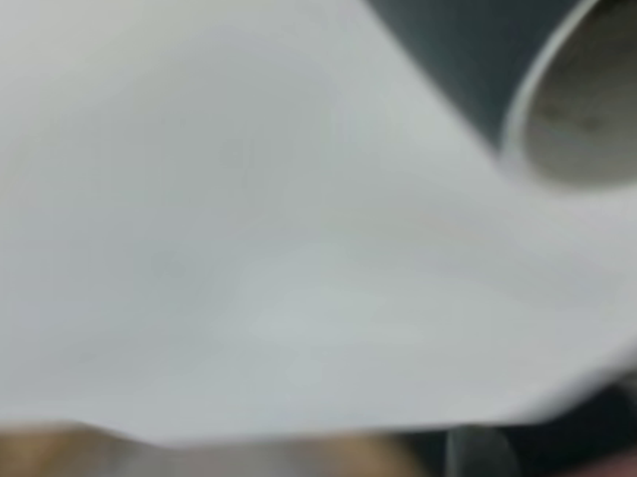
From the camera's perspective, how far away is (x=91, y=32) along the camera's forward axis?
0.24m

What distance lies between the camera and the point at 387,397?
600mm

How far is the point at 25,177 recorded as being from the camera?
278 millimetres

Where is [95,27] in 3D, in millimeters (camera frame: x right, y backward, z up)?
(-58, -240, 55)

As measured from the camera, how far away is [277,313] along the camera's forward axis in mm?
428

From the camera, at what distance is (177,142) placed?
11.56 inches

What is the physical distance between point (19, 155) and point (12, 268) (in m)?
0.06

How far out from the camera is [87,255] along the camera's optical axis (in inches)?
12.80

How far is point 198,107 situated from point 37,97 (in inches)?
1.99

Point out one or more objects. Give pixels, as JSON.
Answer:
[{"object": "cup", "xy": [467, 13]}]

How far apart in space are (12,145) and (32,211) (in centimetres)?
3.4

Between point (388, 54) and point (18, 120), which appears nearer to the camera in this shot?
point (18, 120)

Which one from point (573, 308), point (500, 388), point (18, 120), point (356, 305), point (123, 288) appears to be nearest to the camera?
point (18, 120)

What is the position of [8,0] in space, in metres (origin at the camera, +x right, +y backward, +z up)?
(-0.075, -0.223, 0.057)

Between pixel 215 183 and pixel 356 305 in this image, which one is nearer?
pixel 215 183

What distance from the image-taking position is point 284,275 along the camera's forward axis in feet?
1.31

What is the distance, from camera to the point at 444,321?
1.717 feet

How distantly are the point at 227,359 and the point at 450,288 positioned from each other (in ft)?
0.42
